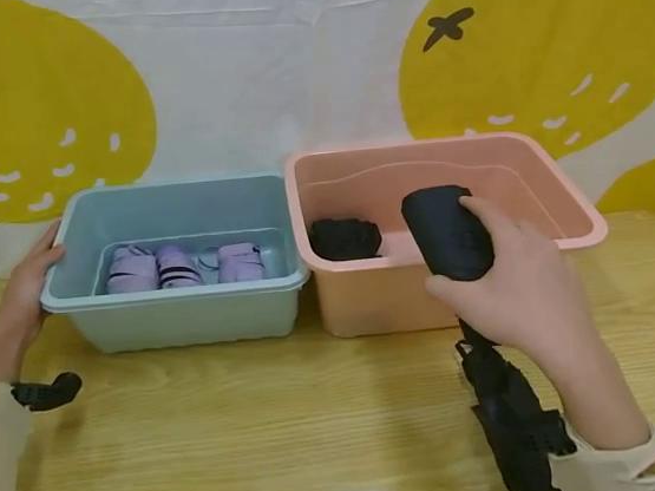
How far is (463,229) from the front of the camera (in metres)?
0.454

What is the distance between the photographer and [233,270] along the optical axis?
0.735 m

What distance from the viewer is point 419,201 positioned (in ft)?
1.603

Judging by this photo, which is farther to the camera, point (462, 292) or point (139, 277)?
point (139, 277)

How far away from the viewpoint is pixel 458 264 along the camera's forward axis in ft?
1.449

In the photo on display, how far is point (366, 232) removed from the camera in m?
0.738

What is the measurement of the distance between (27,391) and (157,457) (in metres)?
0.160

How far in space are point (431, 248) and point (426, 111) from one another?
11.70 inches

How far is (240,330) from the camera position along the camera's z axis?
2.145 feet

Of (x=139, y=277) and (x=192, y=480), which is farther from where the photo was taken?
(x=139, y=277)

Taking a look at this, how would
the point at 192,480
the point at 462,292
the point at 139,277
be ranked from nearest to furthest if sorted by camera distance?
the point at 462,292, the point at 192,480, the point at 139,277

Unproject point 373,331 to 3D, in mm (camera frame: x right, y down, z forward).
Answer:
(55, 115, 689)

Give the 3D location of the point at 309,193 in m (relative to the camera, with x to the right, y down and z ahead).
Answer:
(-0.025, -0.080, 0.744)

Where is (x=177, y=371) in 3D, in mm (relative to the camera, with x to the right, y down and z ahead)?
(-179, 167, 656)

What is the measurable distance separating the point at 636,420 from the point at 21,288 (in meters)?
0.536

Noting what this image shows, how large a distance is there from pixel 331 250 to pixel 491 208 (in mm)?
382

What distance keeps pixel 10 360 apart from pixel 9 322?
0.131 feet

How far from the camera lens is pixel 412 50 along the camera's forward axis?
2.028 feet

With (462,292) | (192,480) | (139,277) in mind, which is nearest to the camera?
(462,292)

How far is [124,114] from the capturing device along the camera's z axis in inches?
24.26

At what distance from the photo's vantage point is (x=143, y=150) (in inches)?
26.01

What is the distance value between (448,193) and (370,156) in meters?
0.254
